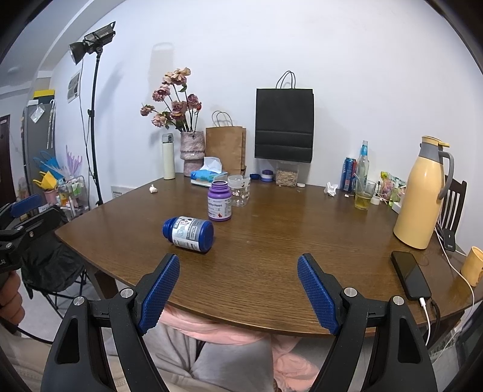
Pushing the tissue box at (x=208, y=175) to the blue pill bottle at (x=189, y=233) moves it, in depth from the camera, closer
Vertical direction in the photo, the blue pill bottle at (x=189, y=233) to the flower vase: up.
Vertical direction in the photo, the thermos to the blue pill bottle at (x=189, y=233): down.
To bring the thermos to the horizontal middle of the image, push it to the right.
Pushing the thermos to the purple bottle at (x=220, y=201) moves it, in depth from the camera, closer
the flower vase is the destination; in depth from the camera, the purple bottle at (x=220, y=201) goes farther
